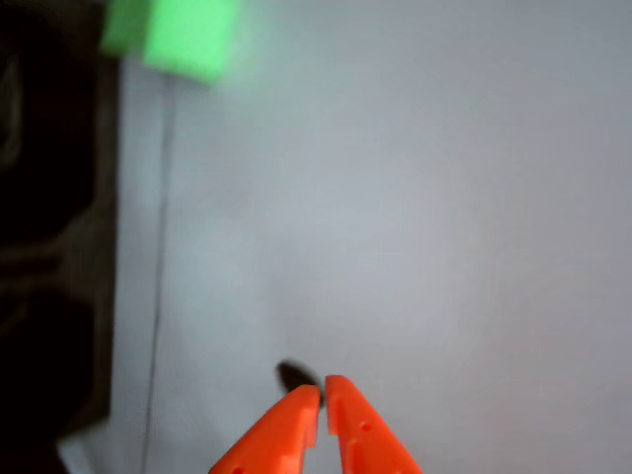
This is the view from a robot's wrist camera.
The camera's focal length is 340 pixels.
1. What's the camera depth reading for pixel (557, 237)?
94 mm
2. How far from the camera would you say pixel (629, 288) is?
87 mm
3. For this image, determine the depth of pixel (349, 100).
125 mm
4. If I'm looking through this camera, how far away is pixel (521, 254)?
99 mm
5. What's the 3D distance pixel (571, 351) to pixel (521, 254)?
29 mm
